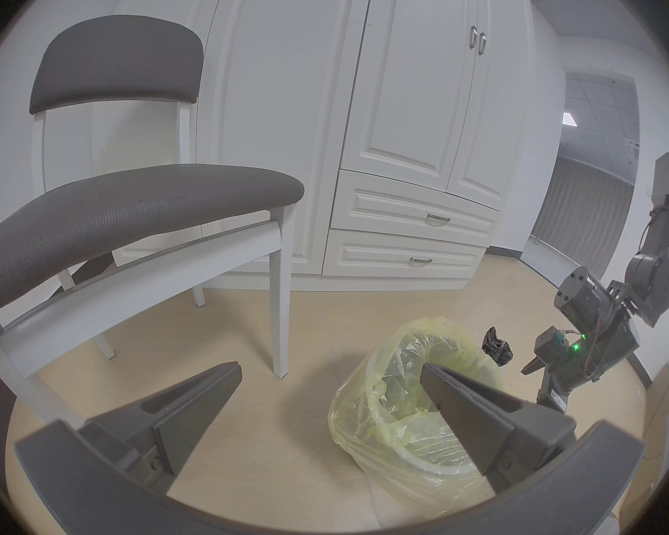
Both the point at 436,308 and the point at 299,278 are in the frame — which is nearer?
the point at 299,278

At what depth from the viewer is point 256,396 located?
37.4 cm

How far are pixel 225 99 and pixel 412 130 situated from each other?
52.3 centimetres

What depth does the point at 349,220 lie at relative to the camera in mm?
616

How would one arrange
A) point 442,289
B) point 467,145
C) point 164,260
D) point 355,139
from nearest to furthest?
point 164,260, point 355,139, point 467,145, point 442,289

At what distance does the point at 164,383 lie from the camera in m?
0.328

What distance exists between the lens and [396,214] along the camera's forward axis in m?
0.635

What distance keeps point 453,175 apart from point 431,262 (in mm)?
358

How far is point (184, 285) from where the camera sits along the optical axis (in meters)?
0.151

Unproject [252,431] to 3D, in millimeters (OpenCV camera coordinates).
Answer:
(-163, 332, 308)

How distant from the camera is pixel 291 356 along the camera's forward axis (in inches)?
19.26

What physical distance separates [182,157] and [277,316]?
0.423 meters

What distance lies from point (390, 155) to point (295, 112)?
0.295 m

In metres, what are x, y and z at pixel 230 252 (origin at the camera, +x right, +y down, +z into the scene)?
(-0.107, -0.016, 0.189)

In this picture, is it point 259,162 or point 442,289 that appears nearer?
point 259,162

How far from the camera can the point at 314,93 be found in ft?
1.321

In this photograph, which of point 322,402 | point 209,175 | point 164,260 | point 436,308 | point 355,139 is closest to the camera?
point 164,260

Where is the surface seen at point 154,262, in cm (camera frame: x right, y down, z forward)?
(-14.0, -0.4, 11.9)

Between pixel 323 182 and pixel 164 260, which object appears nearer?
pixel 164 260

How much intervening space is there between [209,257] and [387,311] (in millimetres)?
661

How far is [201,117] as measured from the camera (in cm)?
36.5

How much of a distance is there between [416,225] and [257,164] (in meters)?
0.555

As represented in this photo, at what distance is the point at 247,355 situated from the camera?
0.460 metres
